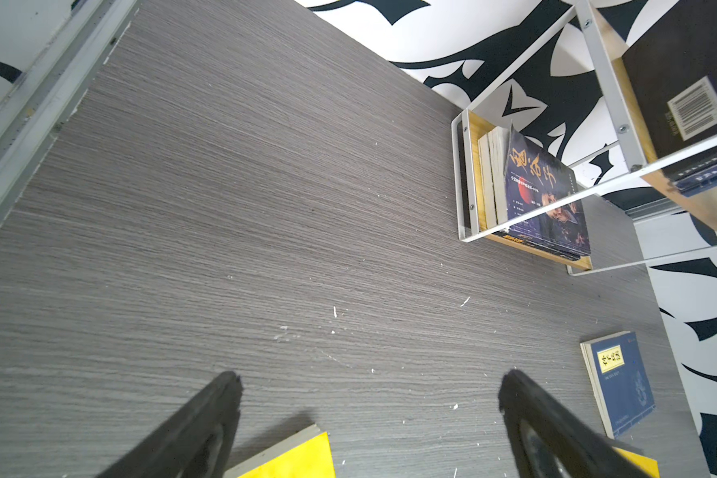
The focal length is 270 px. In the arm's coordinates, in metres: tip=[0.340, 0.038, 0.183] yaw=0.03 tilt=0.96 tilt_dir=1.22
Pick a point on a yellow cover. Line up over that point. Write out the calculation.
Yellow cover: at (303, 467)
Going straight down, the gripper lands at: (274, 371)
Offset right in the picture ≈ 0.025 m
Offset up in the picture ≈ -0.062 m
Picture right, in the arm's axes = (cos(yaw), sin(yaw)) = (cos(0.03), sin(0.03)) = (1.000, 0.030)
Picture up, in the arm's axes = (-sin(yaw), cos(yaw)) = (-0.030, 1.000)
Move = offset right × picture right + offset up × picture up = 0.025 × (1.000, 0.030) + (-0.062) × (-0.030, 1.000) = (0.027, -0.061) m
New position = tip + move = (0.340, 0.038) + (0.027, -0.061) = (0.367, -0.023) m
Distance to move = √(0.027² + (-0.061)²) = 0.067 m
Lined up before moving (within 0.02 m)? 0.067 ≥ 0.02, so no
